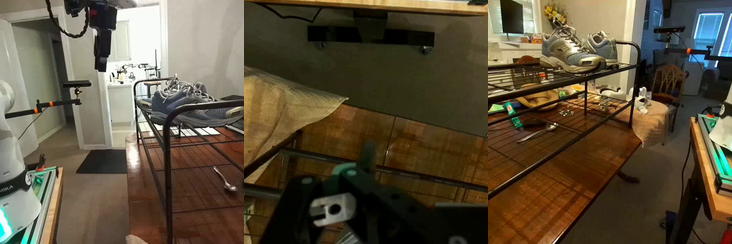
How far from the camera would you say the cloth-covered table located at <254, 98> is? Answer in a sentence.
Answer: It's about 63.4 cm away.
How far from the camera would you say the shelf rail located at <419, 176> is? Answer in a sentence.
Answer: It's about 51.6 cm away.
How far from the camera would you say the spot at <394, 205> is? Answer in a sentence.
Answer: It's about 8.6 cm away.
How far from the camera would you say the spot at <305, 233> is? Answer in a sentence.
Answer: It's about 8.5 cm away.
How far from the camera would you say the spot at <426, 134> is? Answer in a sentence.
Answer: It's about 64.9 cm away.
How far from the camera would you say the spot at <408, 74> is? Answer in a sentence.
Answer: It's about 134.6 cm away.
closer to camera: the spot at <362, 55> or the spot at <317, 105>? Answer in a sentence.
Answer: The spot at <317, 105> is nearer the lens.
